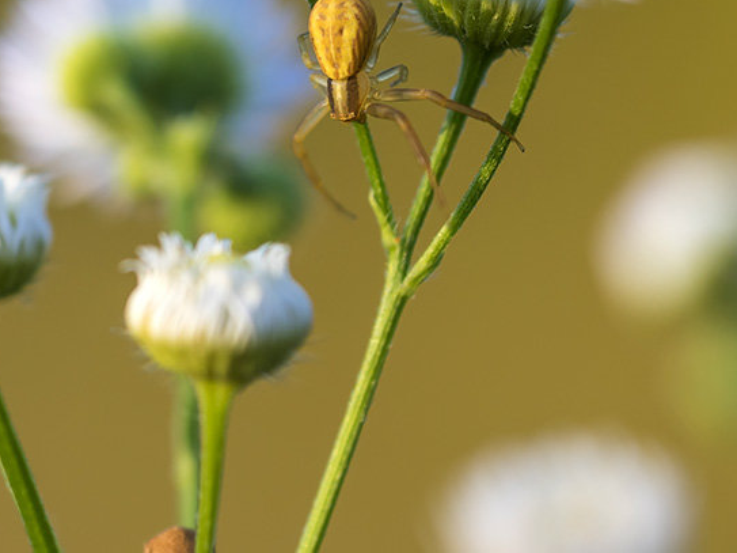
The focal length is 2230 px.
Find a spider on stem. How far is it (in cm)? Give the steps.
Pixel: (358, 78)
Opposite edges: (314, 2), (433, 189)
Size in the image = √((433 - 314)² + (189 - 2)²) = 222 px
Real size ≈ 1.2 cm
Depth = focal length · real size / size in the image = 2230 · 1.2 / 222 = 12.1 cm
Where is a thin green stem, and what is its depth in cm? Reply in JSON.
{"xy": [501, 139], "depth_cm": 9.8}
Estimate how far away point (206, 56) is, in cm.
17.0
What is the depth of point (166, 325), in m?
0.10
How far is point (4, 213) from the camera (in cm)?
11.0
